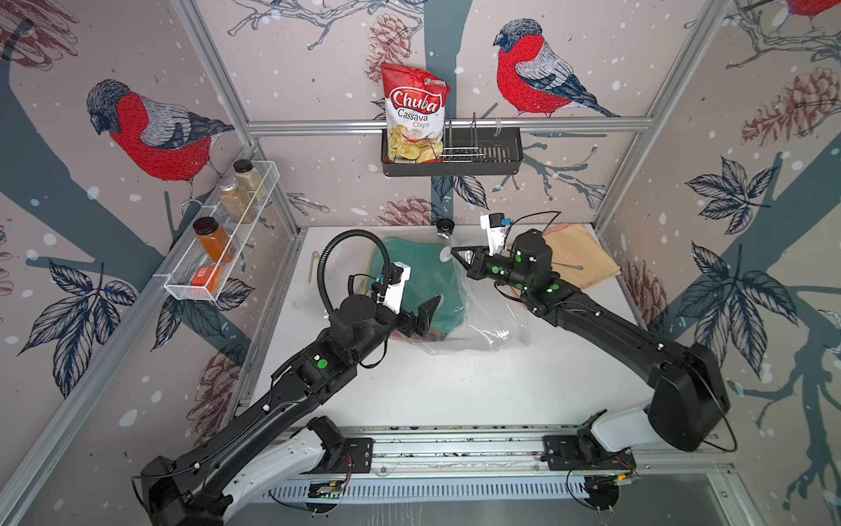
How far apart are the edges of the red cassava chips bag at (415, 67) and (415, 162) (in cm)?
23.3
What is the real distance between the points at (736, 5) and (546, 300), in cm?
79.6
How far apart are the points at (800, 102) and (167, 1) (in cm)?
129.7
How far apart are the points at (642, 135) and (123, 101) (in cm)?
128.6
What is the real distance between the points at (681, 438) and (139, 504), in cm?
75.3
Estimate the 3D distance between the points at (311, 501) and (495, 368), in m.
0.530
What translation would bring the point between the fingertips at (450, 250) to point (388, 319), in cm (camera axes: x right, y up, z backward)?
-12.7, -13.0, 16.8
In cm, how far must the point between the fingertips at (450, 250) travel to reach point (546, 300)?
25.6
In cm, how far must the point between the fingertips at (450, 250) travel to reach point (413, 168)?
30.5
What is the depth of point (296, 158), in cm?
107.5
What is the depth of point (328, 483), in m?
0.723
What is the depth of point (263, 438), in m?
0.443
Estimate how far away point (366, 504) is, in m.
0.694
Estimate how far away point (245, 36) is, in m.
0.789
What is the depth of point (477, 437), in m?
0.779
